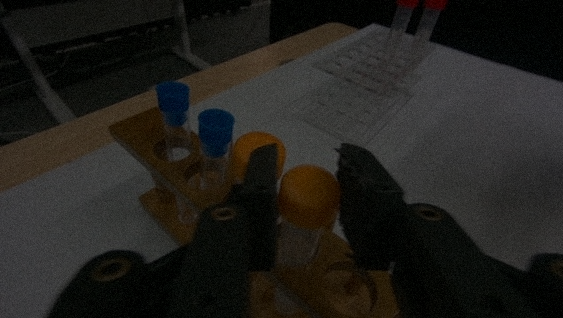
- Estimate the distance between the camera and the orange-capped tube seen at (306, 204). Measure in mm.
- 89 mm
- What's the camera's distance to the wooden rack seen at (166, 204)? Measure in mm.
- 224 mm
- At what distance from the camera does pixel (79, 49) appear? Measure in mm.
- 1781 mm
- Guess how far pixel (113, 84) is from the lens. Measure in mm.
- 1541 mm
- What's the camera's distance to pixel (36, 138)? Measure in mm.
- 321 mm
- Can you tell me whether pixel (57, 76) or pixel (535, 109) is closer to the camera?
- Pixel (535, 109)
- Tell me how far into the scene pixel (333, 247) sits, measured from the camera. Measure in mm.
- 130 mm
